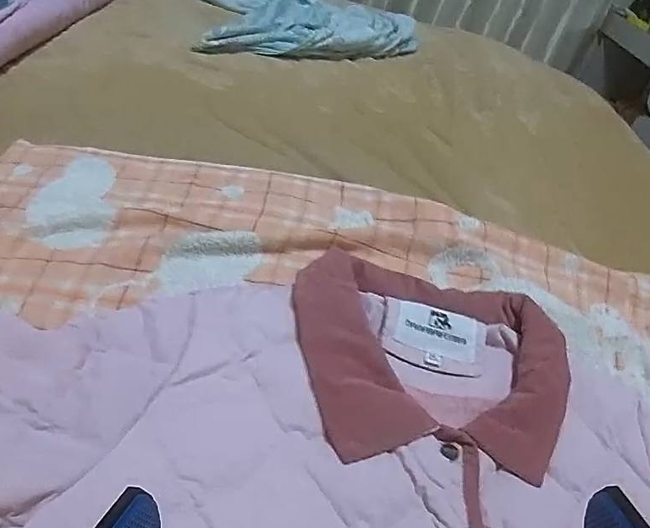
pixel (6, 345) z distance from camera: 30.4cm.
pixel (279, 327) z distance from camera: 37.6cm.
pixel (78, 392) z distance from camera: 29.6cm.
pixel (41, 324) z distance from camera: 36.7cm.
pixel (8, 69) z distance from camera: 69.4cm.
